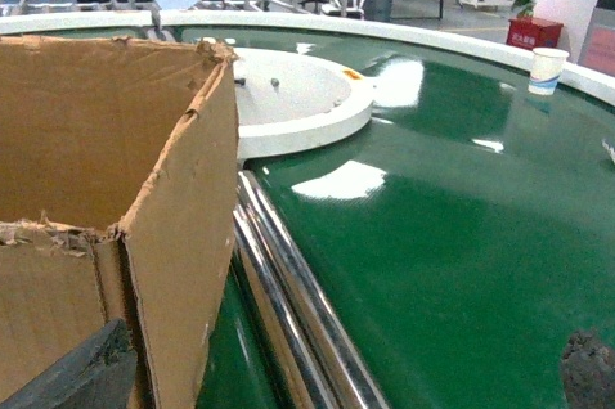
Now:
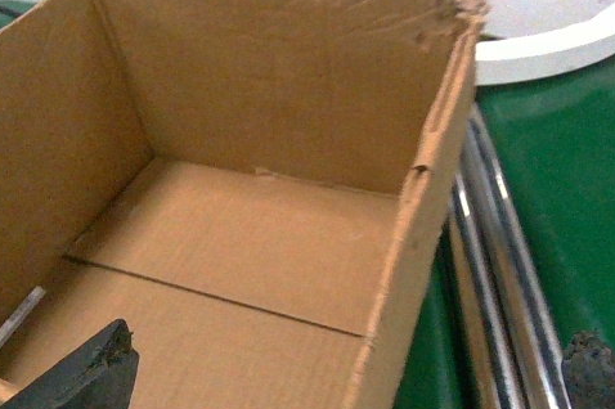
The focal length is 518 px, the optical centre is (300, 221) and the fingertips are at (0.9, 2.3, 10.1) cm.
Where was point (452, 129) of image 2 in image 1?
[216, 100]
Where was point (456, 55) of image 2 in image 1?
[215, 72]
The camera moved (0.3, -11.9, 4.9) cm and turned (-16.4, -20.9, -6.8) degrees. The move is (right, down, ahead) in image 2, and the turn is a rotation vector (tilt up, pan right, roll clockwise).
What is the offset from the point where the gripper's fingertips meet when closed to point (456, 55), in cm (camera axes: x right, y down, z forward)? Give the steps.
Same point in image 1: (215, 72)
Lens distortion: small
With the camera's turn undone = (215, 72) rotated by (16.4, 20.9, 6.8) degrees = (440, -112)
Shift in y = -112 - 55 = -167 px
Pixels from centre = -112 - 221 = -333 px
Depth = (focal length * move down - pixels from centre * move ahead) / shift = (518 * (-11.9) - (-333) * 4.9) / (-167) = (-6164.2 - (-1631.7)) / (-167) = -4532.5 / (-167) = 27.1 cm
Right of the camera = (x - centre x) * depth / focal length = (456 - 300) * 27.1 / 518 = 8.2 cm
Down from the camera = (y - centre y) * depth / focal length = (55 - 221) * 27.1 / 518 = -8.7 cm
From the fingertips = (right, down, depth) - fingertips = (8.2, -8.7, 27.1) - (0.9, 2.3, 10.1) = (7.3, -11.0, 17.0) cm
Between the fingers? no
